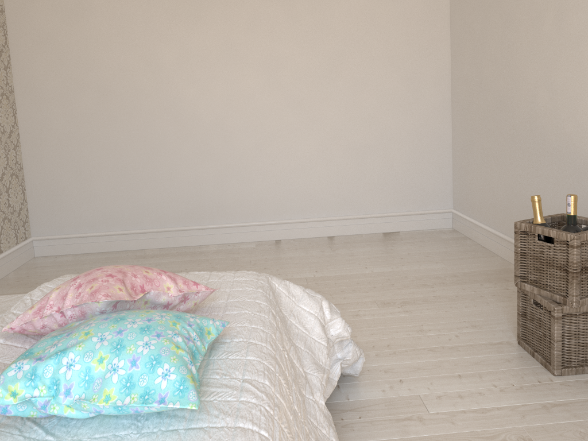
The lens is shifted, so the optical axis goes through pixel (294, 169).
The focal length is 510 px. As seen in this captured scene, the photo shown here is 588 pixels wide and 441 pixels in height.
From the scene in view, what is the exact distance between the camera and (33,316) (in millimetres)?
1182

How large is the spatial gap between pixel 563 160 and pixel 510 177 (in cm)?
57

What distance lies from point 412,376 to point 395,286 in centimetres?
97

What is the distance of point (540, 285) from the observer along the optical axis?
1960 mm

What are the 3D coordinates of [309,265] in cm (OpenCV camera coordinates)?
(10, 63, 336)

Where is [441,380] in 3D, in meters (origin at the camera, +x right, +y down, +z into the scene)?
(0.55, 0.78, 1.88)

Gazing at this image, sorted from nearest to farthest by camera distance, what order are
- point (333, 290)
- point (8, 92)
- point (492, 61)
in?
point (333, 290)
point (492, 61)
point (8, 92)

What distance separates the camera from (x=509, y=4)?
9.95 feet

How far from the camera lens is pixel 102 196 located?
3.92 metres

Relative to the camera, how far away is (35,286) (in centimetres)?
320

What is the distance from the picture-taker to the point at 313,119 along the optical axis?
396 centimetres

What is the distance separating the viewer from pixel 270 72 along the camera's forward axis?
390 centimetres

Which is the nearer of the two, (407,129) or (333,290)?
(333,290)

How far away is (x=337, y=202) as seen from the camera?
4.05 meters

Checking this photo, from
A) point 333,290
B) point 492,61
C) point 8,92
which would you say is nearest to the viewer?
point 333,290

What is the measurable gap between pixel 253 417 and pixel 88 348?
0.32 metres

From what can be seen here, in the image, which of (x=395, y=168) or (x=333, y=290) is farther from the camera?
(x=395, y=168)

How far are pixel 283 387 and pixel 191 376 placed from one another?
283 millimetres

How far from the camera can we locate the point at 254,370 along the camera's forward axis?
1.06 m

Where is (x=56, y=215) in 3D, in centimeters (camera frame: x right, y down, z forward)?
(-183, 35, 391)

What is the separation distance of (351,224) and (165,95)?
1771mm

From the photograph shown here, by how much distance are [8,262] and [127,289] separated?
289 centimetres

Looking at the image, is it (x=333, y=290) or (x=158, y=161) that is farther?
(x=158, y=161)
